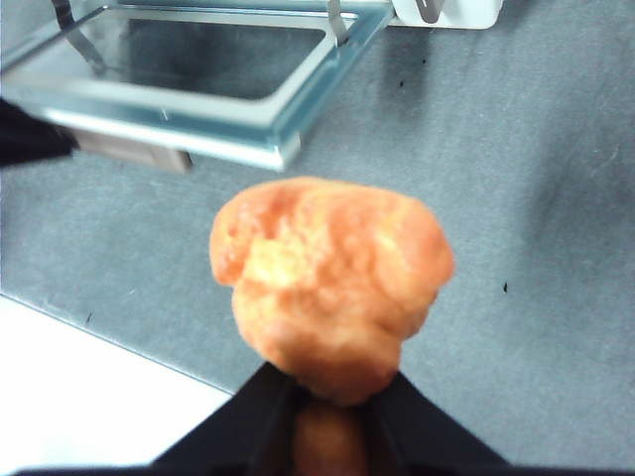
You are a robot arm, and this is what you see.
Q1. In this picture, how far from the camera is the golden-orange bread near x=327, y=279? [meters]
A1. 0.086m.

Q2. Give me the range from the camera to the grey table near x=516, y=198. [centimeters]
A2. 29.1cm.

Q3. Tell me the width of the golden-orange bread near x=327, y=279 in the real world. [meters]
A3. 0.051m.

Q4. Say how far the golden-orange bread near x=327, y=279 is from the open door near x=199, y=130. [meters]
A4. 0.158m.

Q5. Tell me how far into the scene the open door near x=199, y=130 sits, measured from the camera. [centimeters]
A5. 21.8cm.

